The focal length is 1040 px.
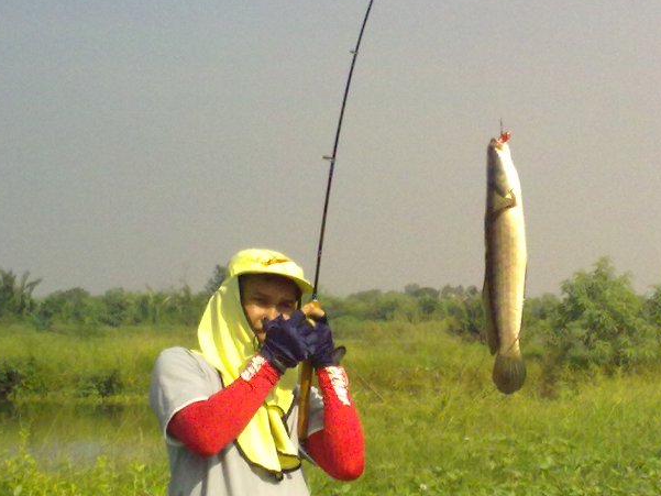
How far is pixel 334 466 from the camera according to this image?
2446mm

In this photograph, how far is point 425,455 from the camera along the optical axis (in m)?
7.93

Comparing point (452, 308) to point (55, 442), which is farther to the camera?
point (452, 308)

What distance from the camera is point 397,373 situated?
21.7m

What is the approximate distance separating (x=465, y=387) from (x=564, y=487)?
1140 cm

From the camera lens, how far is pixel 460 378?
1998 centimetres

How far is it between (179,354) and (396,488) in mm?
4523

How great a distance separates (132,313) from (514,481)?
98.0 feet

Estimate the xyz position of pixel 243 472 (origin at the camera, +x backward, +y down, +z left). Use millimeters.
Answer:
(-2381, 515, 199)

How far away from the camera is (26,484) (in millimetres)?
5445

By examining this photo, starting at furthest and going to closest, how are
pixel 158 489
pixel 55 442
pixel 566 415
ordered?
pixel 566 415 > pixel 55 442 > pixel 158 489

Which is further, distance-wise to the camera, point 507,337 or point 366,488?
point 366,488

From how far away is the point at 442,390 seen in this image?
15.4m

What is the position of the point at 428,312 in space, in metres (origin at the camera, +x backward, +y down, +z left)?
(-24.96, 1.56, -2.35)

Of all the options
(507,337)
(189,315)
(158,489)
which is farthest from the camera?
(189,315)

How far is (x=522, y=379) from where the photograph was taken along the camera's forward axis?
5.84 feet

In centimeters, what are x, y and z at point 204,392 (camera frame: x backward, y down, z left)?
(-236, 33, 29)

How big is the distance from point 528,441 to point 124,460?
10.5ft

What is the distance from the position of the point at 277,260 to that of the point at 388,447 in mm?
6171

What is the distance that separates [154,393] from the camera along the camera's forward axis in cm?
243

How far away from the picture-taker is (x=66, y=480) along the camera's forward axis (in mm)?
6048

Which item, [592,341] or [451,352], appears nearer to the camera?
[592,341]

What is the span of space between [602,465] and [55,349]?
20578 millimetres
